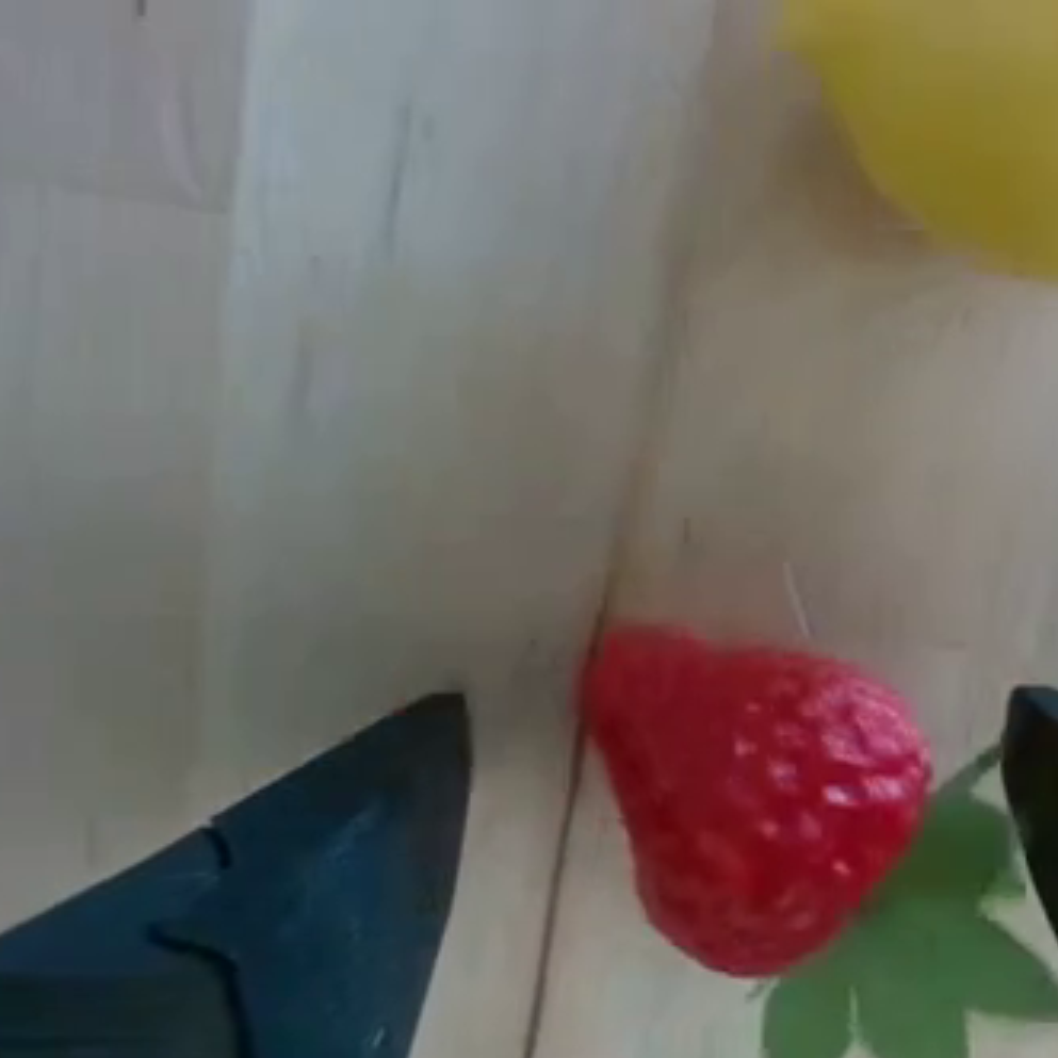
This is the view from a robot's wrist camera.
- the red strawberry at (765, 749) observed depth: 4in.
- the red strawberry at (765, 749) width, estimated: 1in.
